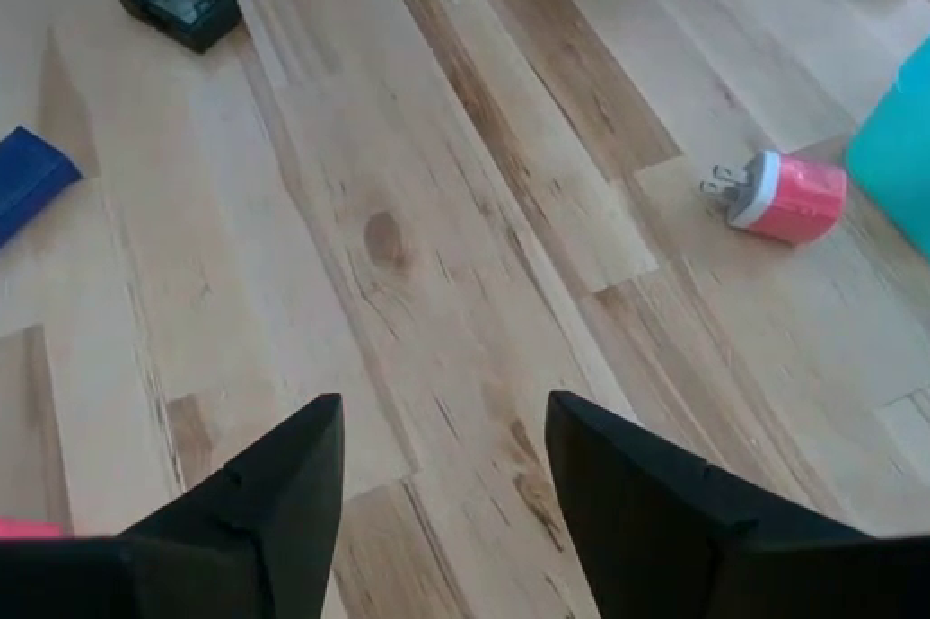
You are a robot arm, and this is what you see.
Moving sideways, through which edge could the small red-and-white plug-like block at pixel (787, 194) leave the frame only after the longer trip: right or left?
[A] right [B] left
[B] left
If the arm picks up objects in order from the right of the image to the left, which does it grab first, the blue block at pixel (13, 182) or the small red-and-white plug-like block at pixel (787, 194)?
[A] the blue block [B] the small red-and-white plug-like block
[B] the small red-and-white plug-like block
